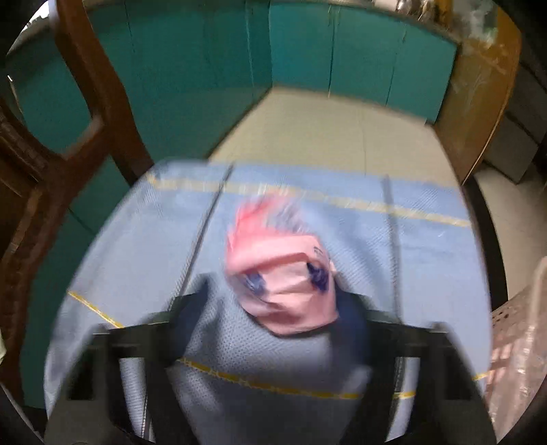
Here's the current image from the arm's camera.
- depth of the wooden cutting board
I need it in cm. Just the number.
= not in the image
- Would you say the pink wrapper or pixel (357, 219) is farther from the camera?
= pixel (357, 219)
